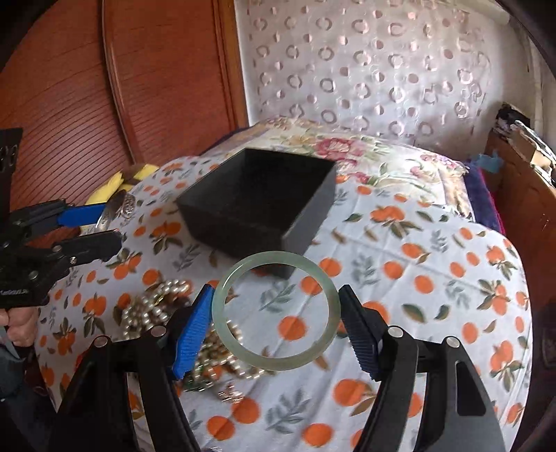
Q: Given the spot at pixel column 120, row 272 and the spot at pixel column 248, row 58, return the one closer to the camera.
A: the spot at pixel column 120, row 272
Q: Given the spot at pixel column 397, row 169 and the spot at pixel column 230, row 357, return the one closer to the camera.
A: the spot at pixel column 230, row 357
Q: Given the spot at pixel column 425, row 338 and the spot at pixel column 261, row 162, return the one closer to the camera.
A: the spot at pixel column 425, row 338
Q: How far does the camera sit from the spot at pixel column 250, row 108?
A: ~2.069 metres
